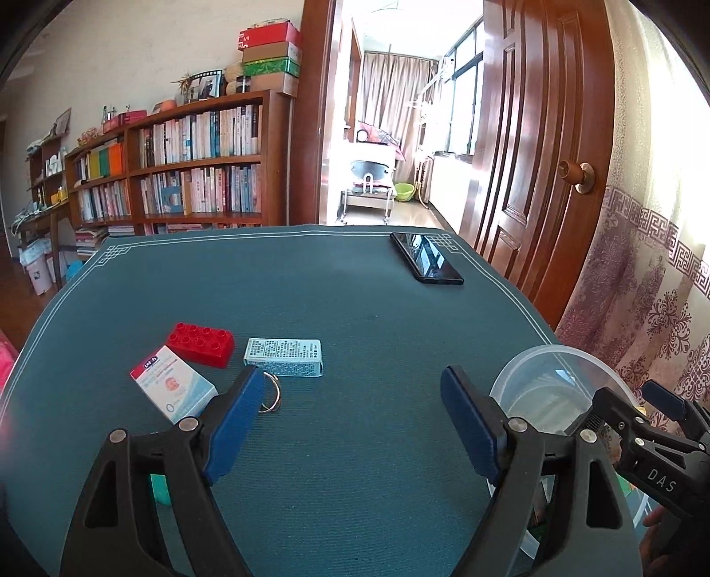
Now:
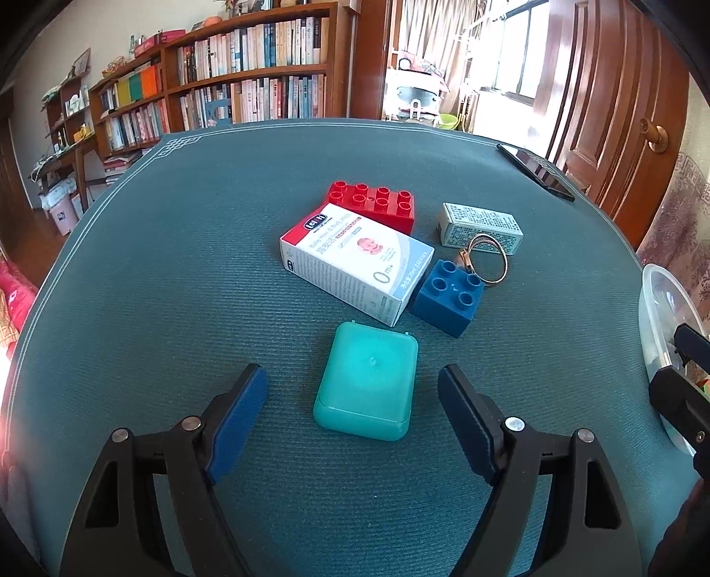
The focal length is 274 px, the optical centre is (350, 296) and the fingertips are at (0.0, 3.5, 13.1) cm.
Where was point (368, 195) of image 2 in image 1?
[193, 337]
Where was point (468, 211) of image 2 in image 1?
[267, 345]
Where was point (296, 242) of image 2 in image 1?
[136, 377]
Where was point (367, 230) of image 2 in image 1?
[175, 371]
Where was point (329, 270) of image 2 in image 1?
[148, 399]
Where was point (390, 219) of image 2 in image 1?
[204, 357]
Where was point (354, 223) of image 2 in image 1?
[170, 364]
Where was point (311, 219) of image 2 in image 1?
[149, 360]
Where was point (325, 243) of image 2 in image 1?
[149, 380]
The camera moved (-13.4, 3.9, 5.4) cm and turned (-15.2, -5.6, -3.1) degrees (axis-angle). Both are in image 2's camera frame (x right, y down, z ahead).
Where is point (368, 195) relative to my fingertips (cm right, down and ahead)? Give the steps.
In image 1: (193, 337)
Lens distortion: too large to triangulate
Depth: about 18.6 cm
Right of the camera: about 1.2 cm
Down from the camera: about -7.2 cm
Offset = (right, down, depth) - fingertips = (1.2, -7.2, 18.6) - (0.0, 3.5, 13.1) = (1.2, -10.7, 5.5) cm
Between the fingers? no
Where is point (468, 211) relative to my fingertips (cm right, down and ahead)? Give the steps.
In image 1: (267, 345)
Lens distortion: too large to triangulate
Depth: about 17.9 cm
Right of the camera: about 8.6 cm
Down from the camera: about -6.2 cm
Offset = (right, down, depth) - fingertips = (8.6, -6.2, 17.9) - (0.0, 3.5, 13.1) = (8.6, -9.7, 4.8) cm
Between the fingers? no
